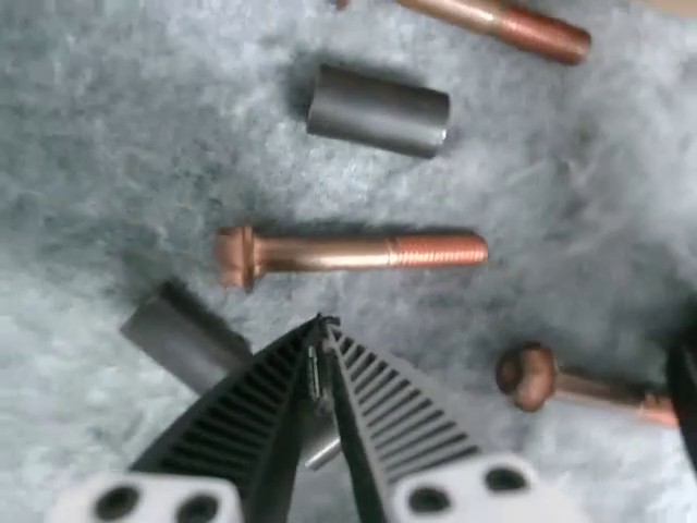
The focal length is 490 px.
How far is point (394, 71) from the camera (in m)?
0.127
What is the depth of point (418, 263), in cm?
13.3
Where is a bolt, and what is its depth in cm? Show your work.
Location: (350, 253)
Endpoints: (217, 260), (475, 233)
Size in pixels = sqrt((475 - 217)^2 + (260 - 233)^2) = 259 px
True size ≈ 7.0 cm
Depth = focal length * true size / size in pixels = 490 * 7.0 / 259 = 13.2 cm
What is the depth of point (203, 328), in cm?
12.6
